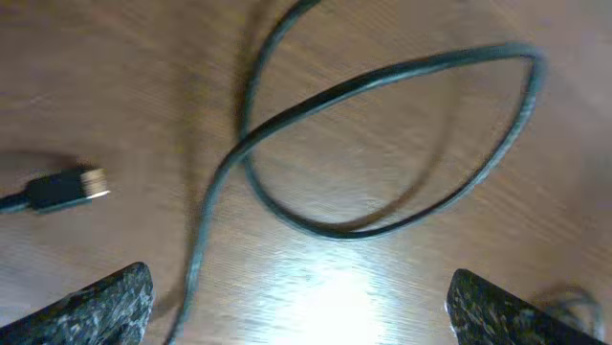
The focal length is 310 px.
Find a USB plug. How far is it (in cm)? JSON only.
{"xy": [70, 188], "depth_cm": 14.0}
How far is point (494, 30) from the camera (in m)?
0.191
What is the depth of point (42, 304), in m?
0.158
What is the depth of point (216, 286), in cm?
18.7
